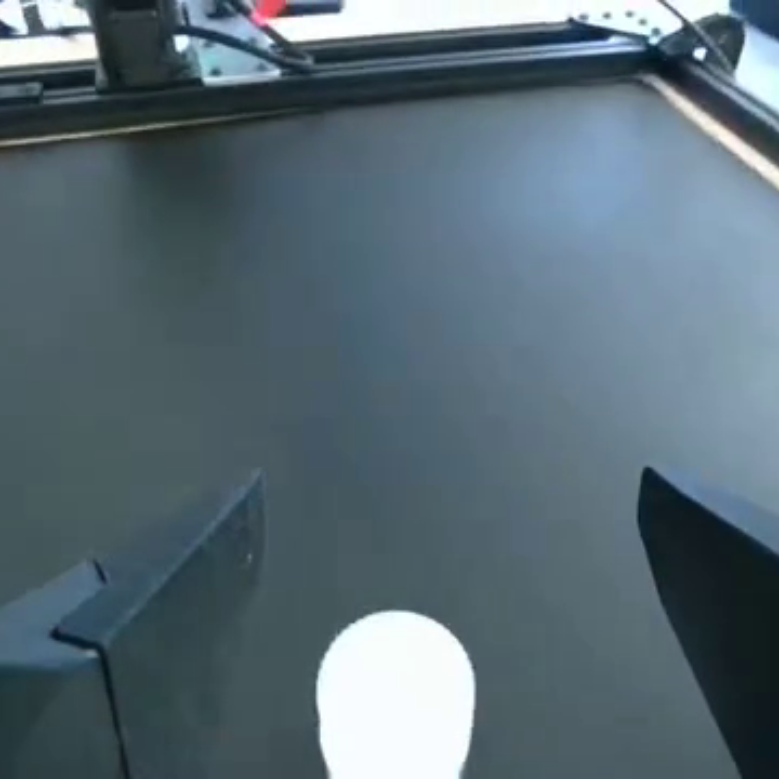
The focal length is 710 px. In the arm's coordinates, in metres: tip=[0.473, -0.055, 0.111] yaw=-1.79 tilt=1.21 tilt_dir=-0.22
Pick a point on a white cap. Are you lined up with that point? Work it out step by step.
White cap: pixel (394, 682)
Going straight down, the gripper lands at: (455, 668)
Gap right in the image: about -0.012 m
Gap up in the image: about -0.003 m
Image right, in the arm's axes = (cos(yaw), sin(yaw)) = (cos(-1.79), sin(-1.79)) = (-0.217, -0.976)
Image up, in the arm's axes = (-sin(yaw), cos(yaw)) = (0.976, -0.217)
Move = gap right * image right + gap up * image up = -0.012 * (-0.217, -0.976) + (-0.003) * (0.976, -0.217) = (0.000, 0.012) m
Target = tip + move = (0.473, -0.055) + (0.000, 0.012) = (0.473, -0.043) m
Distance to move = sqrt(0.000^2 + 0.012^2) = 0.012 m
Lined up (within 0.02 m)? 0.012 < 0.02, so yes
